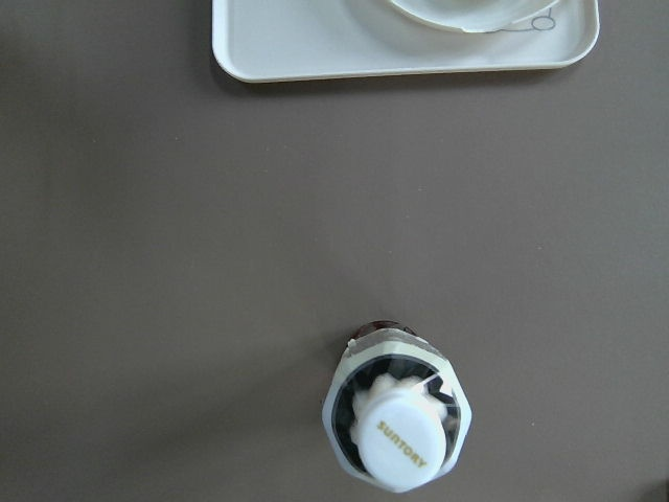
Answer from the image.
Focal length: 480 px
distance from camera to pixel (x=363, y=22)?
A) 158.1 centimetres
B) 79.4 centimetres
C) 39.9 centimetres
D) 20.0 centimetres

C

Find the distance between pixel (x=378, y=321) and the camera.
A) 25.9 centimetres
B) 12.6 centimetres
C) 37.1 centimetres
D) 18.1 centimetres

C

Can you measure pixel (x=614, y=231) to pixel (x=64, y=466)?
A) 46.6 centimetres
B) 21.8 centimetres
C) 31.9 centimetres
D) 68.2 centimetres

A

Estimate how far from the lens pixel (x=246, y=350) is.
A) 38.0 centimetres
B) 78.8 centimetres

A

How far off is pixel (x=532, y=215) from pixel (x=378, y=321)?
A) 41.5 centimetres
B) 29.3 centimetres
C) 20.6 centimetres
D) 14.5 centimetres

D

Distance of pixel (x=532, y=215) from the lens?
A) 12.6 centimetres
B) 37.7 centimetres
C) 7.3 centimetres
D) 21.8 centimetres

B

What's the distance to pixel (x=614, y=231) from the camera position?
A) 37.1 centimetres
B) 19.5 centimetres

A

